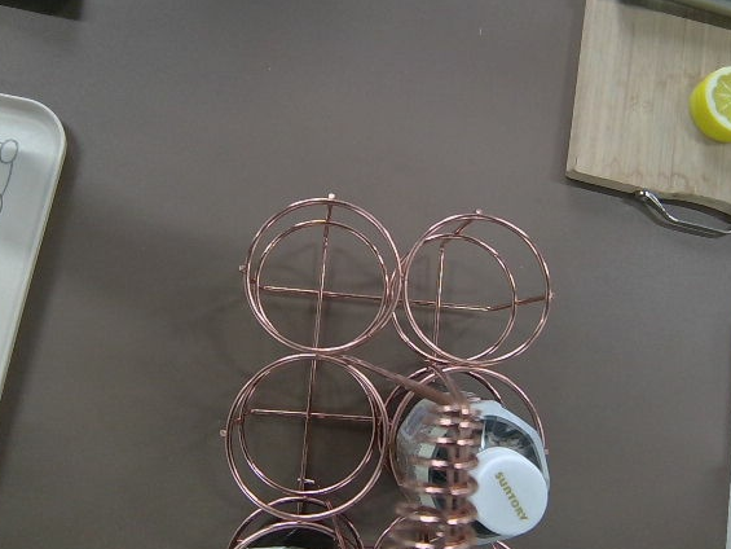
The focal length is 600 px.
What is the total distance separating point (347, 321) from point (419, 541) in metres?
0.186

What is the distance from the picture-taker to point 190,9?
47.2 cm

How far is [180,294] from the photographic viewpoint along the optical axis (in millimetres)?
434

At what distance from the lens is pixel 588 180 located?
48.4 cm

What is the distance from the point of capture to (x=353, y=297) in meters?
0.450

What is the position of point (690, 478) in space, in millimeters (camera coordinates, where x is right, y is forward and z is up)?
(251, 461, -158)

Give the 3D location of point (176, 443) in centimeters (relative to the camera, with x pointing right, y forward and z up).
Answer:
(-13.0, 41.7, -11.6)

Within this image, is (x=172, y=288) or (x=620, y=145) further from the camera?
(x=620, y=145)

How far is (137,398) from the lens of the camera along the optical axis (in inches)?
16.47

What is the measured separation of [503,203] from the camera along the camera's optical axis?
18.87 inches

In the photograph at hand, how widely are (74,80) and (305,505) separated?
13.89 inches

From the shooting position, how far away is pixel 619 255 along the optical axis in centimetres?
48.4

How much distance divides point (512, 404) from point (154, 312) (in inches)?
10.67

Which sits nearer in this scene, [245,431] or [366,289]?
[245,431]

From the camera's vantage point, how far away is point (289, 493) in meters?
0.415

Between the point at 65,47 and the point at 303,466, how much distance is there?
1.170ft

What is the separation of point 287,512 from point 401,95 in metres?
0.326

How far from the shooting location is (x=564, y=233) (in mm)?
482

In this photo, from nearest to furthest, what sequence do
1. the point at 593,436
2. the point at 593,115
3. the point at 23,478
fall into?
1. the point at 23,478
2. the point at 593,436
3. the point at 593,115

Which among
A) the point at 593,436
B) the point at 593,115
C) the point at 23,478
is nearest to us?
the point at 23,478

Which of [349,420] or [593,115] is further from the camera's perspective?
[593,115]

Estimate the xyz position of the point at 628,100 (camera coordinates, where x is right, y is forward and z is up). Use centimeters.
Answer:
(21.7, 49.3, 14.4)

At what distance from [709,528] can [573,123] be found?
1.092 ft
